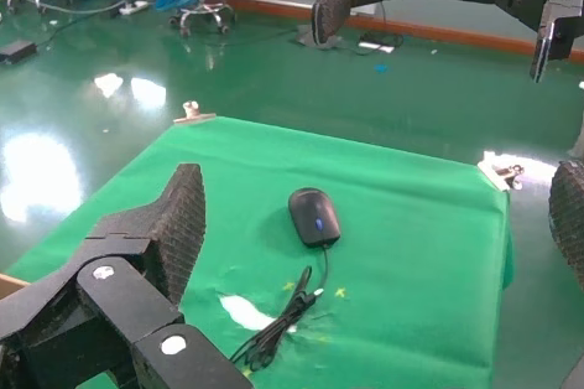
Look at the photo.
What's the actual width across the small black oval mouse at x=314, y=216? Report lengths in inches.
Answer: 2.4 inches.
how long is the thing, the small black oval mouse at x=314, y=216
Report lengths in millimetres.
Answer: 90 millimetres.
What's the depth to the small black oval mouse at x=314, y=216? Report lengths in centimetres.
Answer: 72.5 centimetres.
